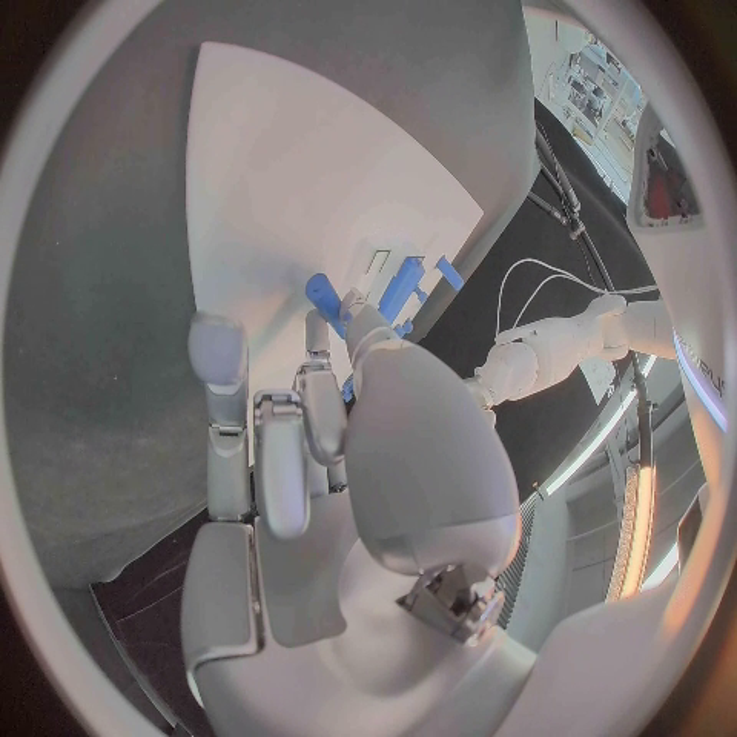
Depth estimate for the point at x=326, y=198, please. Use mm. It's roughly 92 mm from the lens.
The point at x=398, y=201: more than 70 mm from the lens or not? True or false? true
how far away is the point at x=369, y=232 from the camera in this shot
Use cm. Close to 13.4 cm.
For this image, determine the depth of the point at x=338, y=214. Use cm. Looks like 10.5 cm.
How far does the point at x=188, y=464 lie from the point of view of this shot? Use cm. The depth is 16.6 cm.
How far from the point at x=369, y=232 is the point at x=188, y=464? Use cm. roughly 25.0 cm
